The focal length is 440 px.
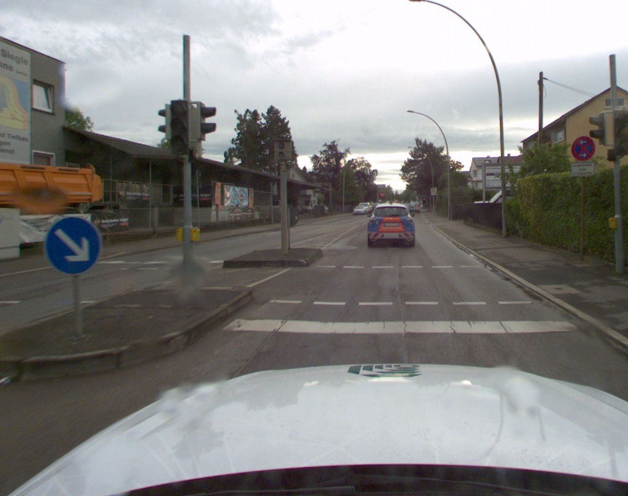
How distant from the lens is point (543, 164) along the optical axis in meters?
15.5

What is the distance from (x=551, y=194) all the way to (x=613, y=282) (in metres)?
5.12

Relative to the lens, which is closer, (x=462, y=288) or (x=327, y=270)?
(x=462, y=288)

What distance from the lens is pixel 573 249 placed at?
411 inches

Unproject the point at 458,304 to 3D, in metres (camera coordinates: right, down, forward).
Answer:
(2.21, 0.84, 6.47)

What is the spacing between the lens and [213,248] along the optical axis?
57.3ft

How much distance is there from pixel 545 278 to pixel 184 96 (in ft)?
23.5

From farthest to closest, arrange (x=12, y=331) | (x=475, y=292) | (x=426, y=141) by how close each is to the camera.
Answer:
(x=426, y=141), (x=475, y=292), (x=12, y=331)

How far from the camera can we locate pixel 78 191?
17474mm

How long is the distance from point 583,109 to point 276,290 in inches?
1675

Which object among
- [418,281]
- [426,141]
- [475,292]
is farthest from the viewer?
[426,141]

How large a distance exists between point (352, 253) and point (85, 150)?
56.0 feet

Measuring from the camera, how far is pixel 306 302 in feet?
23.0

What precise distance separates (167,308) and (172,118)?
3137 mm

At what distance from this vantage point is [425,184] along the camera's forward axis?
238 ft

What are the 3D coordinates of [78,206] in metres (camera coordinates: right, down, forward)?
(-8.59, -1.63, 17.77)

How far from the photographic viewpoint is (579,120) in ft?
125

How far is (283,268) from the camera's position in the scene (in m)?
10.8

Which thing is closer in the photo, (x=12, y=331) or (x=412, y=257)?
(x=12, y=331)

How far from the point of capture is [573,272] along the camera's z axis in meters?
8.21

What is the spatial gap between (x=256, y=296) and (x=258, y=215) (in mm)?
29382

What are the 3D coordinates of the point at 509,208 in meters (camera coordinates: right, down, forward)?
(7.55, -1.44, 15.85)

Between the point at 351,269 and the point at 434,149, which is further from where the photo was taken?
the point at 434,149
